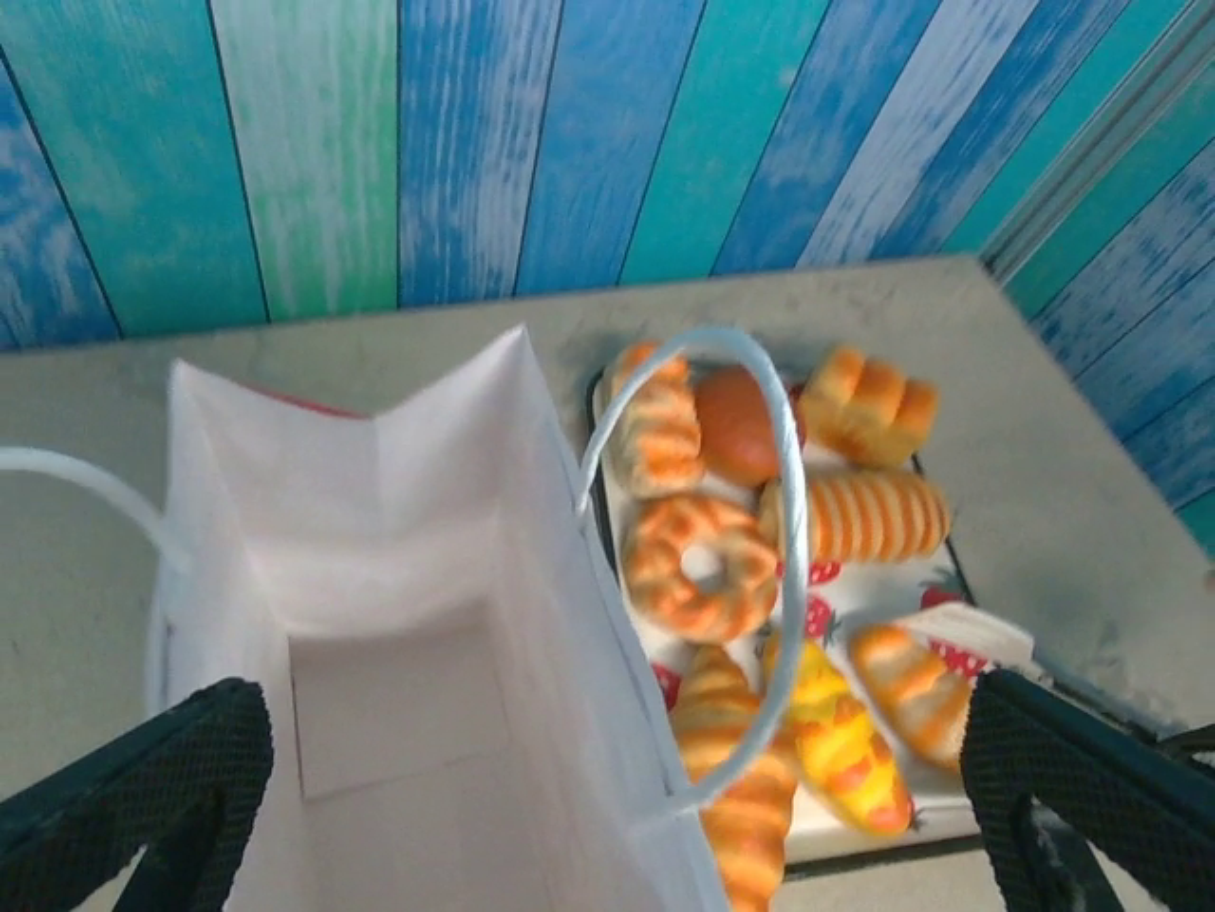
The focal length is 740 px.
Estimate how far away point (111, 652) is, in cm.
39.2
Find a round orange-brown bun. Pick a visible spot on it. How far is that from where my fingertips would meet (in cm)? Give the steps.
Where the fingertips would meet: pixel (615, 714), depth ≈ 9.5 cm
Round orange-brown bun: pixel (731, 413), depth ≈ 52.8 cm
Forward = object depth − fingertip depth = 52.8 − 9.5 = 43.3 cm
Right of the fingertips ≈ 8.5 cm
Down from the fingertips ≈ -6.4 cm
Distance = √(forward² + right² + down²) = √(43.3² + 8.5² + (-6.4)²) = 44.6 cm
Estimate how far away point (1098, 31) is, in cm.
60.3
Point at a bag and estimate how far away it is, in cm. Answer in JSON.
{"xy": [393, 569], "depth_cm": 33.2}
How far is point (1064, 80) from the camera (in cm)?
63.7
